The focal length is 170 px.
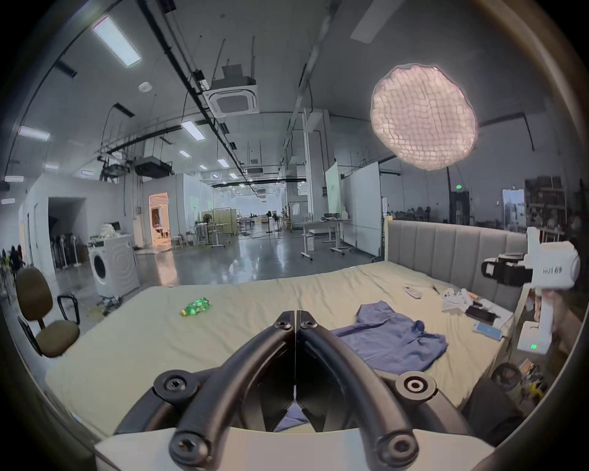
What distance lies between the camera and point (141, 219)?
5.514 m

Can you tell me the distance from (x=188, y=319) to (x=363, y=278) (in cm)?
105.7

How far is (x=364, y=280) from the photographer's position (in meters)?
1.046

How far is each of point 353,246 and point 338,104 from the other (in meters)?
5.441

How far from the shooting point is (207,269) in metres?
3.168

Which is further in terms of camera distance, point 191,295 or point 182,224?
point 182,224

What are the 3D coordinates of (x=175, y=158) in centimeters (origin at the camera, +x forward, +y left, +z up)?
(593.6, 520.3, 340.2)

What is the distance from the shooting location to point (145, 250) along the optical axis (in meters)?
5.077

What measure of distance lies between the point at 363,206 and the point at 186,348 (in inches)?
144.11

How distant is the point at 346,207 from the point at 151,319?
4.441 meters

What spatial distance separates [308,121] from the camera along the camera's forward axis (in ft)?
13.779

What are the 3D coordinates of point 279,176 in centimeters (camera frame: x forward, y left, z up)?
(790.3, 71.9, 280.6)

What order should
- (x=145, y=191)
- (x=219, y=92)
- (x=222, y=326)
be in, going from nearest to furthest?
(x=222, y=326) → (x=219, y=92) → (x=145, y=191)

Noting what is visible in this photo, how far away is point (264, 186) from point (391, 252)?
23.068 feet

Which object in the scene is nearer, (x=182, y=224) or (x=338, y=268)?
(x=338, y=268)

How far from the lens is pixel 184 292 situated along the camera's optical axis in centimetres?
97.1

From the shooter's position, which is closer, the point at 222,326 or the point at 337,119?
the point at 222,326

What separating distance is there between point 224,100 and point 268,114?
13.183 feet

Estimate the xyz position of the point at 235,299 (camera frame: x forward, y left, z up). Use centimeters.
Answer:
(90.3, 33.5, -35.6)

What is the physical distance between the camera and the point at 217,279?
265.6 centimetres

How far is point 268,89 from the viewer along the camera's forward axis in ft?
14.275

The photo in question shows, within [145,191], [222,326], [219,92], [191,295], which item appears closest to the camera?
[222,326]

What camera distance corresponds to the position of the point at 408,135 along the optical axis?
3.350 feet
